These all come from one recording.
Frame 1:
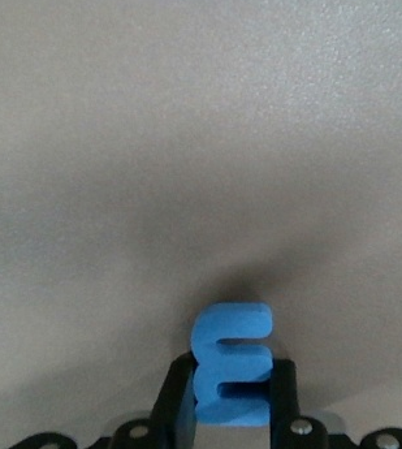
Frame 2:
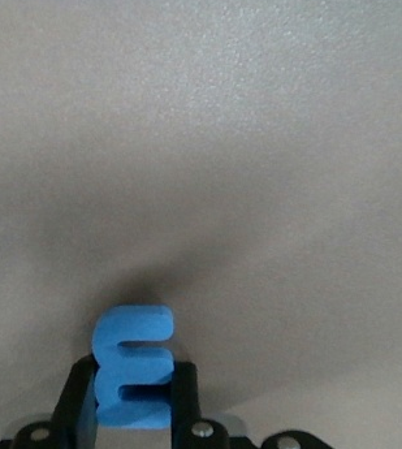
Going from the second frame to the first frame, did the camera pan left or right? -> left
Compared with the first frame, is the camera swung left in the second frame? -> no
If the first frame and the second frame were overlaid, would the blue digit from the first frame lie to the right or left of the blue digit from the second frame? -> right
